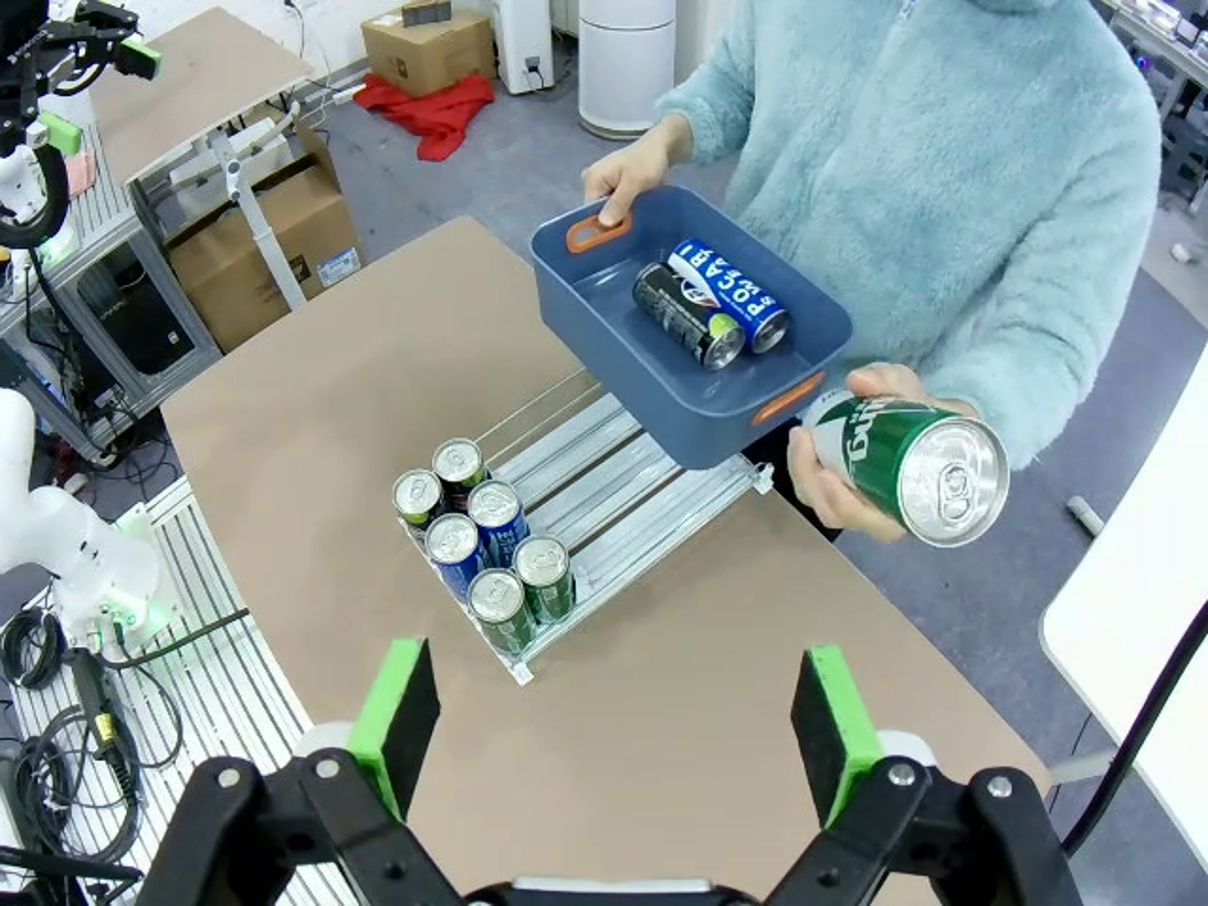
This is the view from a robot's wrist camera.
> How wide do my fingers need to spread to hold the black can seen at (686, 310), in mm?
52 millimetres
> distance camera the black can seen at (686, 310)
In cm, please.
61.3 centimetres
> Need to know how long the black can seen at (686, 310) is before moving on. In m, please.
0.124 metres
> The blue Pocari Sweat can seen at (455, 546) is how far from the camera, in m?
0.627 metres
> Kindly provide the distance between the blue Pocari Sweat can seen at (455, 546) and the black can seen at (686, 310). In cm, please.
30.7 centimetres
